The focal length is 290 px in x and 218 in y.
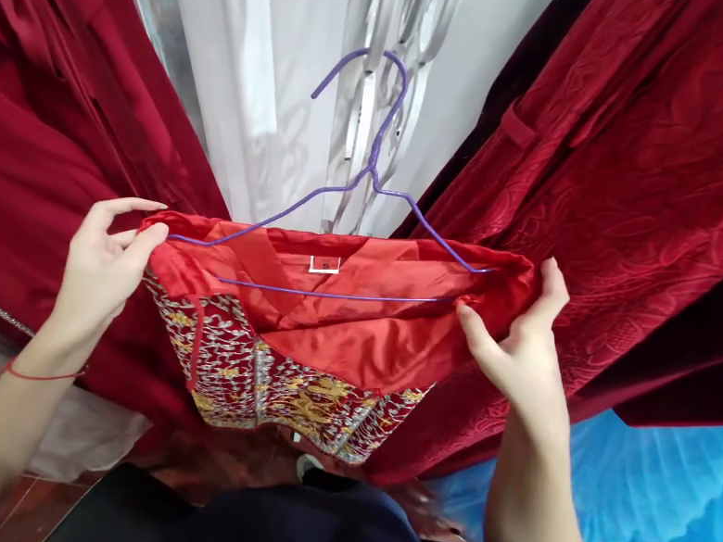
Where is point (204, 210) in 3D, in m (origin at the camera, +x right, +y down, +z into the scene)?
(-0.273, -0.142, 0.463)

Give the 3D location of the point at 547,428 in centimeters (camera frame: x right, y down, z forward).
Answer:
(13.0, 15.0, 25.0)

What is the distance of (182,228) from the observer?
0.247m

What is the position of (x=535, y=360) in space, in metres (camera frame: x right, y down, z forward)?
(0.128, 0.089, 0.259)

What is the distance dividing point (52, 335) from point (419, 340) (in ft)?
1.050

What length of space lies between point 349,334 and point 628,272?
0.829 feet

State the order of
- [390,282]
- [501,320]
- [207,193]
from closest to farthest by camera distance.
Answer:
1. [501,320]
2. [390,282]
3. [207,193]

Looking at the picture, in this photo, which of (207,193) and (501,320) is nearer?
(501,320)

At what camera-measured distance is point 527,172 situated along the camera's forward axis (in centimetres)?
29.9

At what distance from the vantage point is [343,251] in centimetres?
28.0

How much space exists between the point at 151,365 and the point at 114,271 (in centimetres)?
51.7

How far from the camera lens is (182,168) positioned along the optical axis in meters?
0.372

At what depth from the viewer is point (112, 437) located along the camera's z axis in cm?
62.5

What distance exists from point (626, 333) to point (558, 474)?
0.530ft

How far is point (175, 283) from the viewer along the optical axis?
202 millimetres

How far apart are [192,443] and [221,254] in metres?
1.340

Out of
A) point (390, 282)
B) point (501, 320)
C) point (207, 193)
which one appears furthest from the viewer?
point (207, 193)

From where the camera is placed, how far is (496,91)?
0.432 meters

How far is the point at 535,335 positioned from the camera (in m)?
0.265

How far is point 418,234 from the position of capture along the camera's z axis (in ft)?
1.790

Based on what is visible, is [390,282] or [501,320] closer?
[501,320]

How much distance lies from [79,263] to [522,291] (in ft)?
1.173
